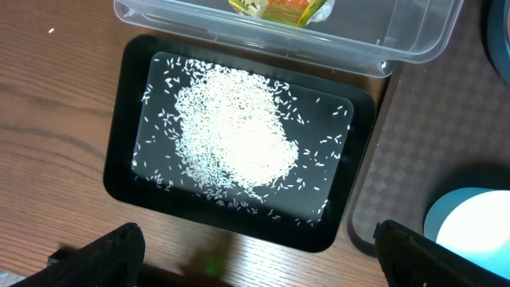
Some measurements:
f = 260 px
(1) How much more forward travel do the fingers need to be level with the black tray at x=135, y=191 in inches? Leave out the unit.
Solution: 7.6
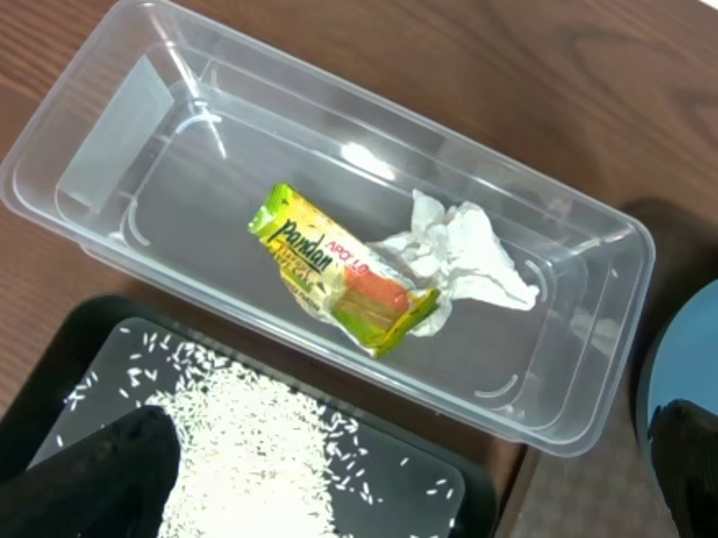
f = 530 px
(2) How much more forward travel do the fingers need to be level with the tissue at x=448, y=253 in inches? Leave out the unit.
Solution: 9.1
